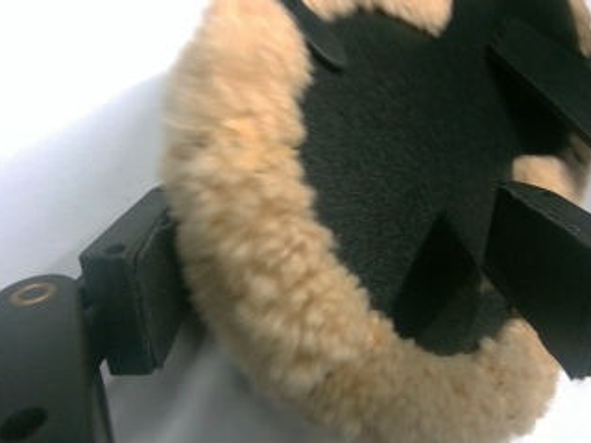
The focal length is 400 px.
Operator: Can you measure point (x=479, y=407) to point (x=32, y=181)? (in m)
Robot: about 0.117 m
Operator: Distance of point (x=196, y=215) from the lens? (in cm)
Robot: about 7.7 cm
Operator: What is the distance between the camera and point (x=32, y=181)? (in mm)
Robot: about 99 mm
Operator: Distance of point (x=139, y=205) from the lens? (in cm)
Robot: about 8.3 cm
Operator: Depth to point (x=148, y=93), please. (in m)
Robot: about 0.123 m
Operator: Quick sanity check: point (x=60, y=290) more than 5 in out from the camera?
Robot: no
